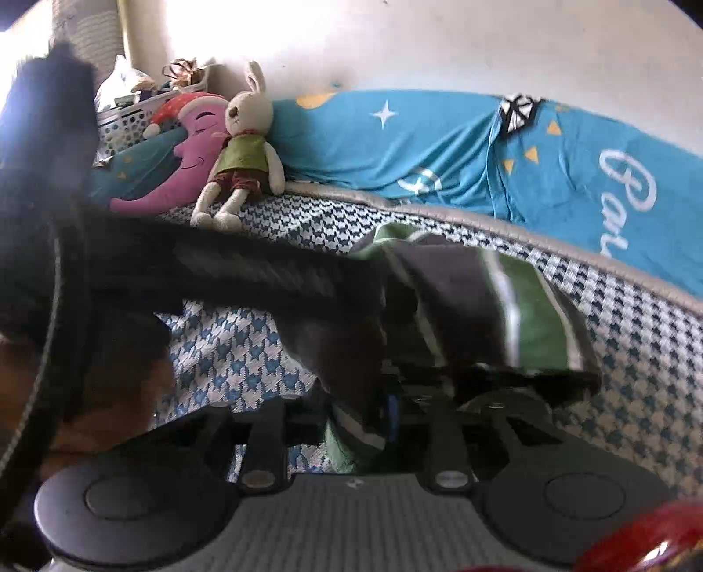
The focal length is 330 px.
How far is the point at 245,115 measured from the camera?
52.0cm

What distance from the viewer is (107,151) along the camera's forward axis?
56.8 cm

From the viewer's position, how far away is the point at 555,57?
0.286 metres

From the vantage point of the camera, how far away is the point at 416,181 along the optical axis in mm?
438

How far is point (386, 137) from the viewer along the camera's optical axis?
1.458 ft

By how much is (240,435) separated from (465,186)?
0.404 m

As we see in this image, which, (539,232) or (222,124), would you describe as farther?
(222,124)

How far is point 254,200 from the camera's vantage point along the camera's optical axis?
522mm

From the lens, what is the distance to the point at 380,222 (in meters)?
0.420

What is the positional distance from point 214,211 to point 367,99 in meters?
0.301

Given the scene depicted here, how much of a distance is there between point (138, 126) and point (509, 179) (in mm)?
817

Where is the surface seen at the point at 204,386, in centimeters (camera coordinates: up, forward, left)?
(-7.0, 25.4, 12.7)

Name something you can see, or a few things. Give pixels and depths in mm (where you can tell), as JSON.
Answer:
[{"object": "cluttered basket", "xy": [128, 119], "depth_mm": 568}, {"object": "pink plush moon", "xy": [193, 145], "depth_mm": 569}, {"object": "plush rabbit", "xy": [242, 154], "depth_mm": 514}, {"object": "garment", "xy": [519, 308]}]

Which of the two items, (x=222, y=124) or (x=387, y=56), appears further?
(x=222, y=124)

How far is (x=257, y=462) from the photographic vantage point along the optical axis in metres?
0.061

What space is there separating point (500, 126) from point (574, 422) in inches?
13.34

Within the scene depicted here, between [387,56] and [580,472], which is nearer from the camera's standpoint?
[580,472]

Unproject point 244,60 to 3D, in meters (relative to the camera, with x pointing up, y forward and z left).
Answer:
(0.621, 0.635, 0.279)
